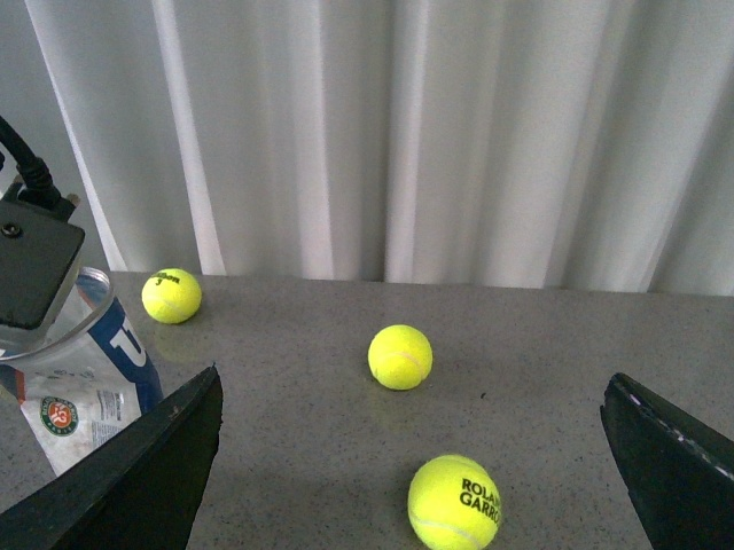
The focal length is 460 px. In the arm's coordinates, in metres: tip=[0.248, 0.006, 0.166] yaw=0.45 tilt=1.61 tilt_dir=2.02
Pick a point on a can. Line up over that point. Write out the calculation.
Can: at (92, 395)
Spot straight below the gripper: below the image
Error right in the image ≈ -0.168 m
Error up in the image ≈ 0.120 m
Image right, in the arm's axes = (cos(yaw), sin(yaw)) = (cos(0.45), sin(0.45)) = (0.900, 0.435)
Image up, in the arm's axes = (-sin(yaw), cos(yaw)) = (-0.435, 0.900)
Move = error right × image right + error up × image up = -0.168 × (0.900, 0.435) + 0.120 × (-0.435, 0.900) = (-0.203, 0.035) m
Target = tip + move = (0.248, 0.006) + (-0.203, 0.035) = (0.045, 0.041) m
Length of the move = √((-0.203)² + 0.035²) = 0.206 m
Lined up to begin with (within 0.02 m)? 0.206 ≥ 0.02, so no
